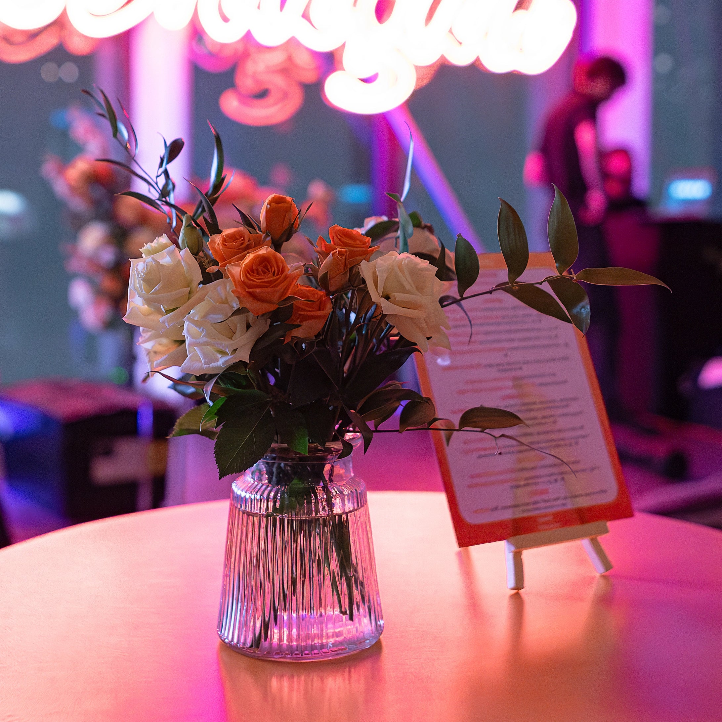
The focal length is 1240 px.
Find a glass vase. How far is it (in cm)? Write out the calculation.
Location: (300, 560)
Edge pixels: (298, 454), (298, 660)
Apparent size = 660 − 454 = 206 px
Actual size ≈ 13.0 cm
Distance from the camera = focal length × actual size ÷ apparent size = 1240 × 13.0 ÷ 206 = 78.3 cm
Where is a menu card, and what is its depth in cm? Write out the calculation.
Location: (535, 394)
Edge pixels: (487, 253), (546, 528)
Apparent size = √((546 − 487)² + (528 − 253)²) = 281 px
Actual size ≈ 21.4 cm
Distance from the camera = focal length × actual size ÷ apparent size = 1240 × 21.4 ÷ 281 = 94.4 cm
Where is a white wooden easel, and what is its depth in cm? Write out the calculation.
Location: (551, 538)
Edge pixels: (506, 559), (608, 532)
Apparent size = √((608 − 506)² + (559 − 532)²) = 106 px
Actual size ≈ 7.9 cm
Distance from the camera = focal length × actual size ÷ apparent size = 1240 × 7.9 ÷ 106 = 92.4 cm
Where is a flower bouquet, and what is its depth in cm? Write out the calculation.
Location: (314, 381)
Edge pixels: (275, 654), (409, 160)
Apparent size = √((409 − 275)² + (654 − 160)²) = 512 px
Actual size ≈ 32.1 cm
Distance from the camera = focal length × actual size ÷ apparent size = 1240 × 32.1 ÷ 512 = 77.7 cm
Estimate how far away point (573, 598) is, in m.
0.889
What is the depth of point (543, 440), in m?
0.943
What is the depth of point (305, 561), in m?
0.779
